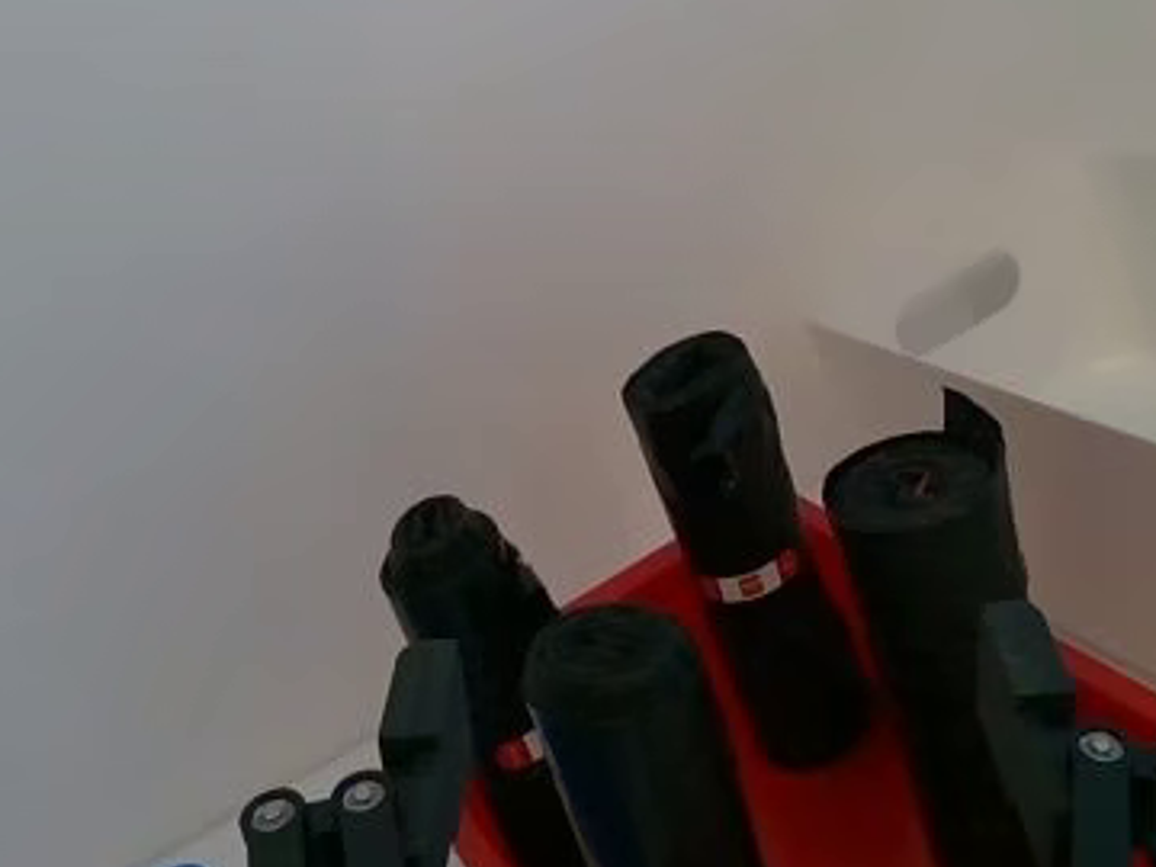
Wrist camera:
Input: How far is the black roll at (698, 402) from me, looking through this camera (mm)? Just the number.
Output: 393
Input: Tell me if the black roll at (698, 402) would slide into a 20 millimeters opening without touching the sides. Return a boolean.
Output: false
